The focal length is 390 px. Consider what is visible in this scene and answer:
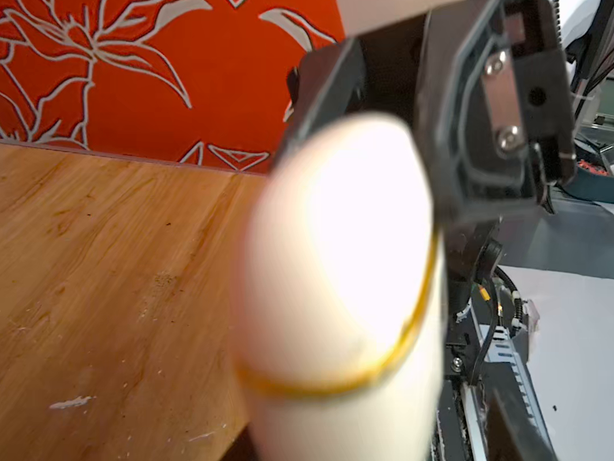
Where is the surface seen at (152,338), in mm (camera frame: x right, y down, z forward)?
(-146, 97, 438)

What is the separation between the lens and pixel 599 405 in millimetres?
376

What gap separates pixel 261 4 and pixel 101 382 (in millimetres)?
512

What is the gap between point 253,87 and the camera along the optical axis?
2.250 feet

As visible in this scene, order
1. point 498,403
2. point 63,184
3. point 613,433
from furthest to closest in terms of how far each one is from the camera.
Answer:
point 63,184 > point 613,433 > point 498,403

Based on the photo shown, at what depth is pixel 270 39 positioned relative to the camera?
635 millimetres

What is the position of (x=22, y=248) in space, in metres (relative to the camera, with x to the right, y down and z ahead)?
(-0.319, 0.014, 0.529)

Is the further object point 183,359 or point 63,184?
point 63,184

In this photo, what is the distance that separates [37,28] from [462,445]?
0.82 metres

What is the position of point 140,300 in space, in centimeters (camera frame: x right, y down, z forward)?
(-17.2, 6.7, 47.5)

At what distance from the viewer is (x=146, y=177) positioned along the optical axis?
2.161 feet

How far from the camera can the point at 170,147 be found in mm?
777

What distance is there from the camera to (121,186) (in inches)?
25.07

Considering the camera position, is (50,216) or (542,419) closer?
(542,419)

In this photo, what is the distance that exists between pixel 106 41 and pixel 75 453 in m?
0.57

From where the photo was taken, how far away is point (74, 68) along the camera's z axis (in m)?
0.71

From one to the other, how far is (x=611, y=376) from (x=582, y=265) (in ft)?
0.63

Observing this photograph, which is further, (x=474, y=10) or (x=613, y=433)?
(x=613, y=433)

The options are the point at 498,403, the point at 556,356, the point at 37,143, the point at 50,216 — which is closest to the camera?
the point at 498,403

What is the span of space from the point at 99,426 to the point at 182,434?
2.62 inches

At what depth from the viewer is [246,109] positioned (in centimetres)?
71.2

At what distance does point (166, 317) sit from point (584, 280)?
0.55 metres

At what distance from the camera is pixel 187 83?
2.299 ft
